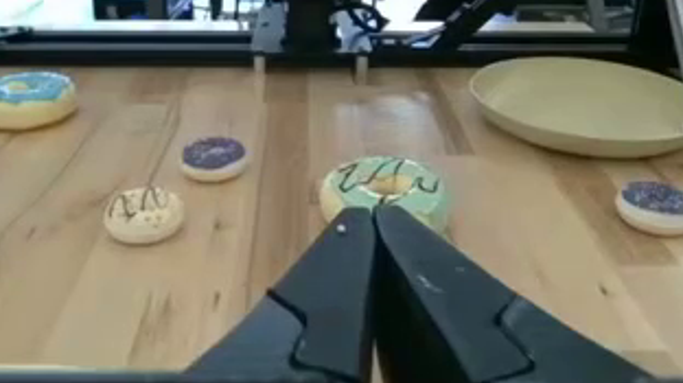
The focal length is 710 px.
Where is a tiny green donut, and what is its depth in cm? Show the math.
Position in the image: (377, 180)
Edges: (323, 184), (449, 197)
Size in the image = sqrt((449 - 323)**2 + (197 - 184)**2) = 127 px
True size ~ 7.9 cm
Depth = focal length * true size / size in the image = 710 * 7.9 / 127 = 44.2 cm
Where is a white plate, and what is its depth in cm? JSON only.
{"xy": [592, 108], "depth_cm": 62.6}
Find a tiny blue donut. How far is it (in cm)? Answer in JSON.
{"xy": [27, 99], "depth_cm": 60.4}
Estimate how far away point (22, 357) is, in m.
0.34
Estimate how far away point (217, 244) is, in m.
0.44
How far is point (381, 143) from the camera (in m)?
0.58
